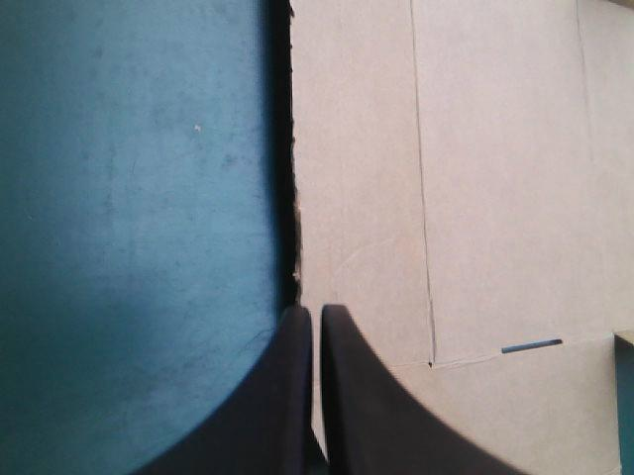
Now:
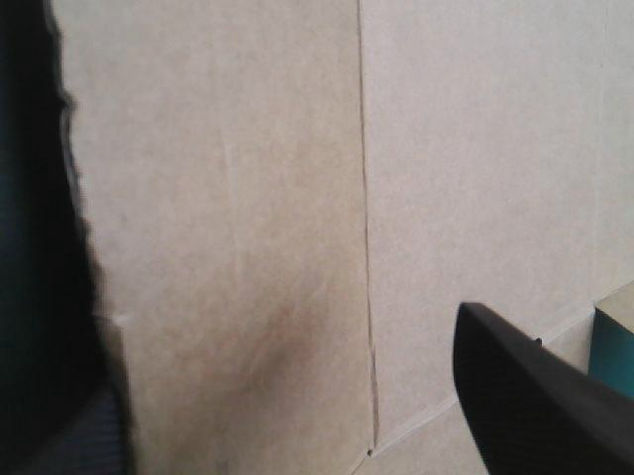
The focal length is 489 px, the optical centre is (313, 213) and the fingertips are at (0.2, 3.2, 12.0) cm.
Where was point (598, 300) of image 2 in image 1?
[619, 330]
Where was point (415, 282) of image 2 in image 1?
[457, 267]
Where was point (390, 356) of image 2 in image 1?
[443, 308]
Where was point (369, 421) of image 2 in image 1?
[429, 344]
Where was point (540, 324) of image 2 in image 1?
[560, 330]
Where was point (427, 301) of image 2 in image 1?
[467, 282]
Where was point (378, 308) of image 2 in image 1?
[434, 276]
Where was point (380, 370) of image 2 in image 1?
[436, 314]
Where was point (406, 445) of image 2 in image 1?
[456, 372]
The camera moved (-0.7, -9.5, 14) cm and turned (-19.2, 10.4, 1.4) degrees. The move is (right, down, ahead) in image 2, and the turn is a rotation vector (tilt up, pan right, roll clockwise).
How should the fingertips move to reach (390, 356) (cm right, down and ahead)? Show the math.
Same point in image 1: (443, 308)
Lens distortion: small
Corrected for the turn = (443, 308) rotated by (19.2, -10.4, -1.4) degrees = (350, 140)
Parallax in y = 140 - 356 = -216 px
Pixels from centre = 140 - 213 = -73 px
Depth = (focal length * move down - pixels from centre * move ahead) / parallax = (489 * (-9.5) - (-73) * 14) / (-216) = (-4645.5 - (-1022)) / (-216) = -3623.5 / (-216) = 16.8 cm
Right of the camera = (x - centre x) * depth / focal length = (390 - 313) * 16.8 / 489 = 2.6 cm
Down from the camera = (y - centre y) * depth / focal length = (356 - 213) * 16.8 / 489 = 4.9 cm
Offset = (right, down, depth) - fingertips = (2.6, 4.9, 16.8) - (0.2, 3.2, 12.0) = (2.4, 1.7, 4.8) cm
Would the fingertips close on that exact spot? no
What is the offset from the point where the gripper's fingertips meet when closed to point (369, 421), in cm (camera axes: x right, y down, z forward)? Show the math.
Same point in image 1: (429, 344)
Lens distortion: small
Corrected for the turn = (429, 344) rotated by (19.2, -10.4, -1.4) degrees = (336, 174)
Parallax in y = 174 - 421 = -247 px
Pixels from centre = 174 - 213 = -39 px
Depth = (focal length * move down - pixels from centre * move ahead) / parallax = (489 * (-9.5) - (-39) * 14) / (-247) = (-4645.5 - (-546)) / (-247) = -4099.5 / (-247) = 16.6 cm
Right of the camera = (x - centre x) * depth / focal length = (369 - 313) * 16.6 / 489 = 1.9 cm
Down from the camera = (y - centre y) * depth / focal length = (421 - 213) * 16.6 / 489 = 7.1 cm
Offset = (right, down, depth) - fingertips = (1.9, 7.1, 16.6) - (0.2, 3.2, 12.0) = (1.7, 3.9, 4.6) cm
Would the fingertips close on that exact spot? no
